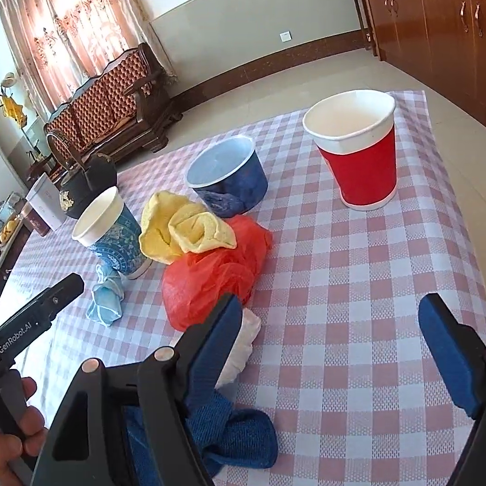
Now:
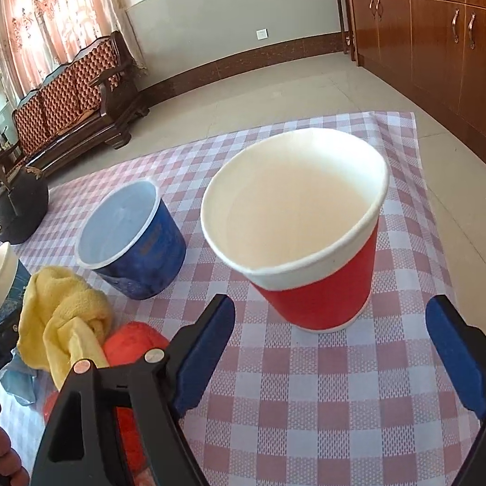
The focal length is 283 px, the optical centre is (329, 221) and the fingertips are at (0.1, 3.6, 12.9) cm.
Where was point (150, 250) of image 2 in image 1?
[249, 173]
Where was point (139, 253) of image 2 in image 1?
[243, 174]
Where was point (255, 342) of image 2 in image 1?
[325, 221]
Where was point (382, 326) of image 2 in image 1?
[406, 203]
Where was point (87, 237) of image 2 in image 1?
[191, 175]
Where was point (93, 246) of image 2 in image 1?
[196, 181]
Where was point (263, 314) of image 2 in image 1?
[329, 206]
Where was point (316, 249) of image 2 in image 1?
[362, 128]
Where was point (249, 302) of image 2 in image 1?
[319, 203]
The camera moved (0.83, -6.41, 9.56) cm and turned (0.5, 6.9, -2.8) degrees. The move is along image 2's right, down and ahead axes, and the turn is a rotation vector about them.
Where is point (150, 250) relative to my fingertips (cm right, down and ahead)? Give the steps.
Same point in image 1: (249, 173)
Lens distortion: too large to triangulate
Depth ~ 14.9 cm
Right of the camera ~ -11.1 cm
Down from the camera ~ 1.8 cm
Offset = (right, down, depth) - fingertips = (-11.1, 1.8, 14.9) - (0.1, 3.6, 12.9) = (-11.2, -1.8, 2.0) cm
If I closed now, would that point be between the fingertips? no
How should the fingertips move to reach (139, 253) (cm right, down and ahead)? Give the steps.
Same point in image 1: (243, 174)
Lens distortion: too large to triangulate
Depth ~ 14.1 cm
Right of the camera ~ -11.4 cm
Down from the camera ~ 1.9 cm
Offset = (right, down, depth) - fingertips = (-11.4, 1.9, 14.1) - (0.1, 3.6, 12.9) = (-11.5, -1.7, 1.2) cm
If I closed now, would that point be between the fingertips? no
